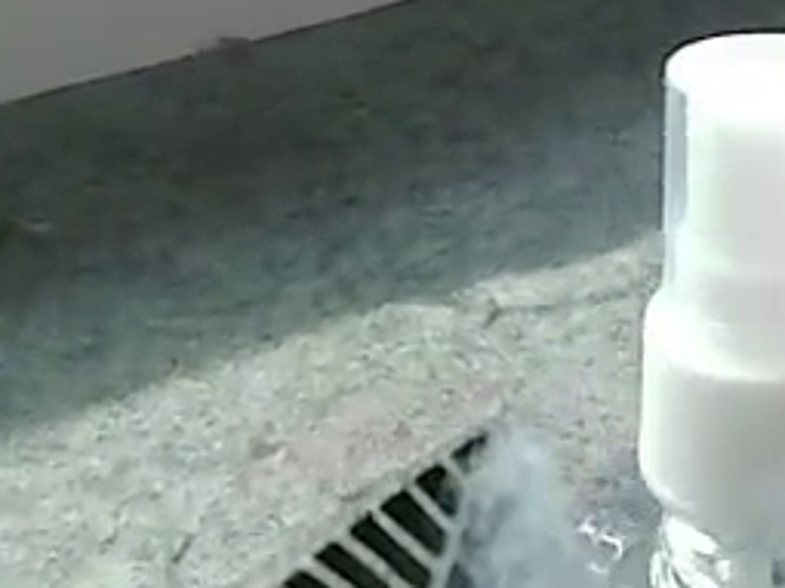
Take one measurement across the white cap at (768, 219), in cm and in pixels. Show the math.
Actual span ≈ 4.6 cm
Endpoints: (754, 547), (776, 33)
Apparent span = sqrt((776 - 754)^2 + (547 - 33)^2) = 514 px
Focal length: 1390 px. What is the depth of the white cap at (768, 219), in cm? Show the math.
Depth = focal length * actual span / apparent span = 1390 * 4.6 / 514 = 12.4 cm
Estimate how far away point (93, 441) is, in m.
0.34
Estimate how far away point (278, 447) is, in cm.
33.9
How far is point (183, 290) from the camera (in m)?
0.39
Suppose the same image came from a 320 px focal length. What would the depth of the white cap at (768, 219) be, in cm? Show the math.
Depth = focal length * actual span / apparent span = 320 * 4.6 / 514 = 2.9 cm
